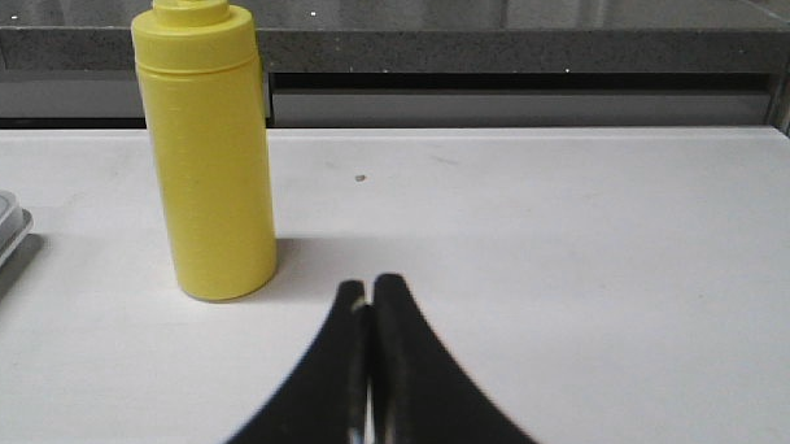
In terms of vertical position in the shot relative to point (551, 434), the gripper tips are further up.
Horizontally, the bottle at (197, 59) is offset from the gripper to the left.
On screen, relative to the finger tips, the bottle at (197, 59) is higher.
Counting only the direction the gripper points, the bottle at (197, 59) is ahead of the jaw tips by 0.21 metres.
